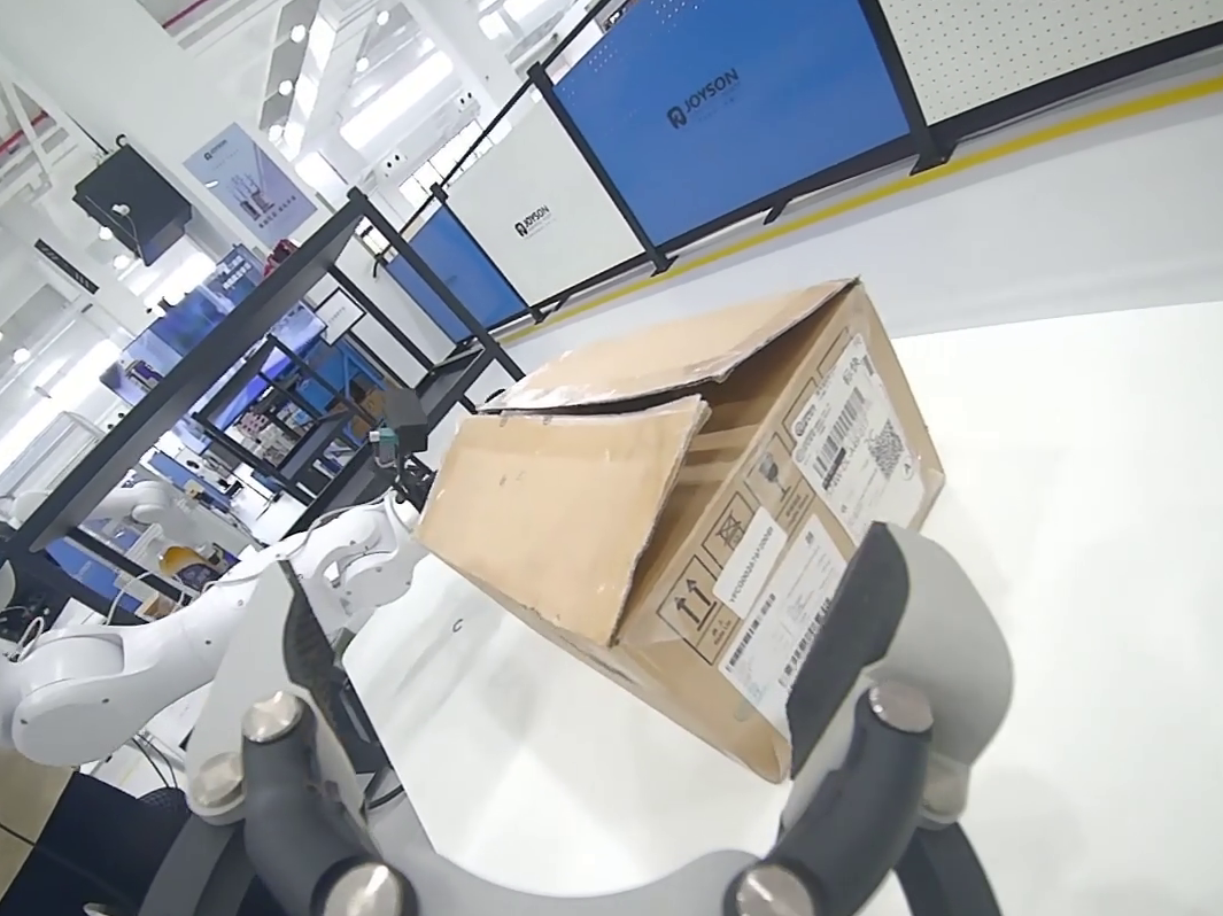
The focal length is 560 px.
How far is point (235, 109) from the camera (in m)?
3.489
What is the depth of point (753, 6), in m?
1.909
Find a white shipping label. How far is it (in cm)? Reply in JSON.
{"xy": [764, 658], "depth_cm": 29.8}
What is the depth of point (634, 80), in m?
2.382
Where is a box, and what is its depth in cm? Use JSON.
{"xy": [687, 422], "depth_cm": 25.5}
